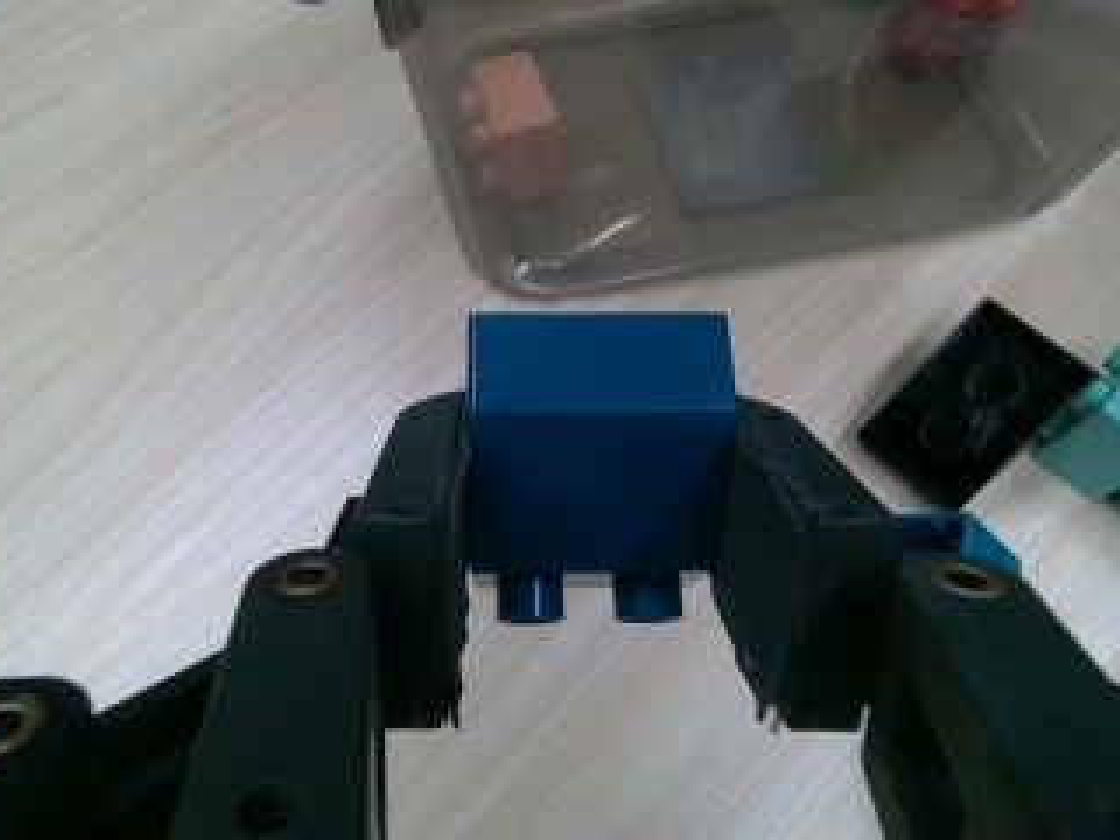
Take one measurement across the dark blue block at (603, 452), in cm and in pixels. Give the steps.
Real size ≈ 3.4 cm
Edges: (603, 316), (603, 572)
Apparent size = 572 - 316 = 256 px
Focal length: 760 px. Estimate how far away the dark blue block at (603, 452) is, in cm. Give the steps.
Depth = focal length × real size / apparent size = 760 × 3.4 / 256 = 10.1 cm
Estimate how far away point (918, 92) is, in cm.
17.3
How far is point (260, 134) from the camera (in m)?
0.277
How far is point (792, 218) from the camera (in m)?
0.217
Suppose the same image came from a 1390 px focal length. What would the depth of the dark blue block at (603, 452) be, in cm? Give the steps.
Depth = focal length × real size / apparent size = 1390 × 3.4 / 256 = 18.5 cm
